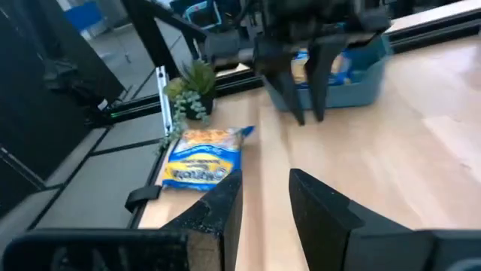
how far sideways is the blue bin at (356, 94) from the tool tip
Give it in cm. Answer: Roughly 16.8 cm right.
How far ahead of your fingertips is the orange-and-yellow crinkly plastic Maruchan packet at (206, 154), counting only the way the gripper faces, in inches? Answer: I'd say 9.5 in.
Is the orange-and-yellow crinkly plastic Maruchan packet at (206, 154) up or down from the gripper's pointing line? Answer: In the end effector's frame, pointing straight at the orange-and-yellow crinkly plastic Maruchan packet at (206, 154) requires the gripper to move down.
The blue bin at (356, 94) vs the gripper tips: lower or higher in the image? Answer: The blue bin at (356, 94) is higher in the image.
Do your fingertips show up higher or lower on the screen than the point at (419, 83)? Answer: The fingertips are lower in the camera image.
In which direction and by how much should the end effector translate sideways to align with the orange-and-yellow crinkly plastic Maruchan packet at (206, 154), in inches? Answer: Roughly 2.5 in left for the orange-and-yellow crinkly plastic Maruchan packet at (206, 154).
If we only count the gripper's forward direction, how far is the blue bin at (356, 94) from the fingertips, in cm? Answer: Estimated 28.2 cm.
